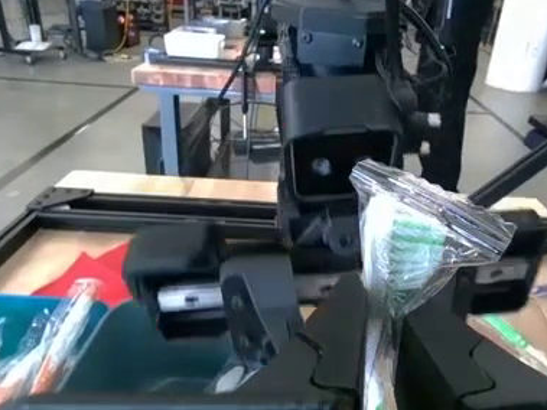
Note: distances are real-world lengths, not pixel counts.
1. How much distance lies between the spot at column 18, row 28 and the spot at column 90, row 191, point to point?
559.6 cm.
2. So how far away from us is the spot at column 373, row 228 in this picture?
9.5 cm.
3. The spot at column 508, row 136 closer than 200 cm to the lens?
No.
